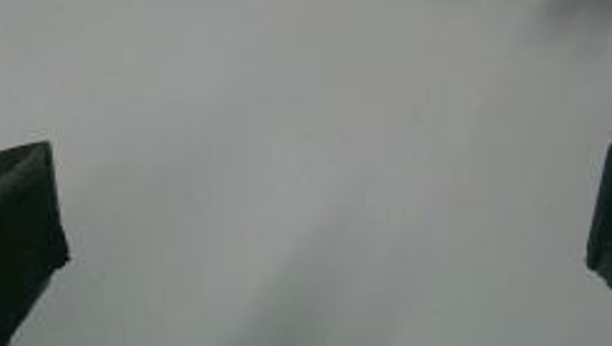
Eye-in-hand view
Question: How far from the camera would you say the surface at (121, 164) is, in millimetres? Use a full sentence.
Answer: From the lens, the surface at (121, 164) is about 217 millimetres away.

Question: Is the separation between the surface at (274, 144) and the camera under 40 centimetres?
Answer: yes

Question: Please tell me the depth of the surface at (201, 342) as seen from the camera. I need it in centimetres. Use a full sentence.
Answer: The surface at (201, 342) sits 18.5 centimetres from the camera.

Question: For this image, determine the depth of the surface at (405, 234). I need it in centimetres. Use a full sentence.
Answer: The camera is separated from the surface at (405, 234) by 22.8 centimetres.

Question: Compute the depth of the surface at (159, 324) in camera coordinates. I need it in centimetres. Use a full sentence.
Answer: The distance between the lens and the surface at (159, 324) is 18.5 centimetres.

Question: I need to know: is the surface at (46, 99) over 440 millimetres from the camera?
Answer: no

